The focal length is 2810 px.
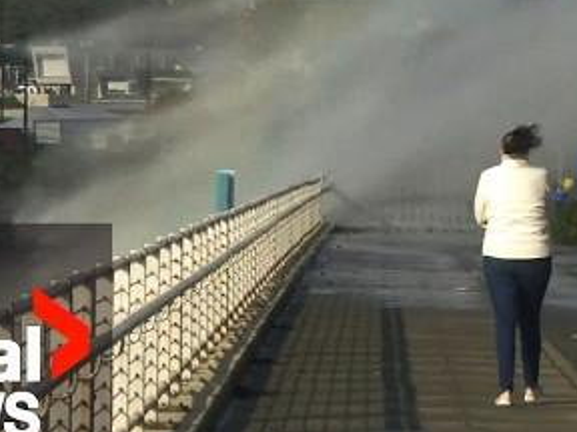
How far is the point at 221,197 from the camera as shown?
4552 cm

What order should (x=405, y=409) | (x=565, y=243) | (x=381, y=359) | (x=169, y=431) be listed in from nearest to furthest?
(x=169, y=431)
(x=405, y=409)
(x=381, y=359)
(x=565, y=243)

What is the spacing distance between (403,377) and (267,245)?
12.3 metres

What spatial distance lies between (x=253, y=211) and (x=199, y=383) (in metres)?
12.5

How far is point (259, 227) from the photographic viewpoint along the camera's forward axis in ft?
112

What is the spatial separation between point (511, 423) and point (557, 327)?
452 inches

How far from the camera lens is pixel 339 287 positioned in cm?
3907

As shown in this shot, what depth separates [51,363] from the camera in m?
12.8

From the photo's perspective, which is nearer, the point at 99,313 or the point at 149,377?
the point at 99,313

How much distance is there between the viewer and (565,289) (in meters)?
40.3

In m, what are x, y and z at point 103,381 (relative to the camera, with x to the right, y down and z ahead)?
(-0.99, 0.88, 15.02)

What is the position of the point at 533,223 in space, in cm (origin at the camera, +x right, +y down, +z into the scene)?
(183, 5, 2083)

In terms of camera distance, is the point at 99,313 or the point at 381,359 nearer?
the point at 99,313

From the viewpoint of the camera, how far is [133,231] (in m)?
79.2

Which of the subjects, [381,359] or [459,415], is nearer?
[459,415]

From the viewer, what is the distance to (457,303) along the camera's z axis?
118ft

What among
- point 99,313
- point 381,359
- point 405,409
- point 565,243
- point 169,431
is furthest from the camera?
point 565,243

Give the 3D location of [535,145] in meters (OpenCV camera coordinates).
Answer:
(1.83, -0.53, 20.66)

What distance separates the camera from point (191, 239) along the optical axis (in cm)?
2263

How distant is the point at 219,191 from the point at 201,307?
2237 cm

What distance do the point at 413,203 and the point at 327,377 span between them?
178 ft

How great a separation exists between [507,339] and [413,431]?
6.34ft

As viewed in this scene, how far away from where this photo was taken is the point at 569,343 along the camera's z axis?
29040 millimetres
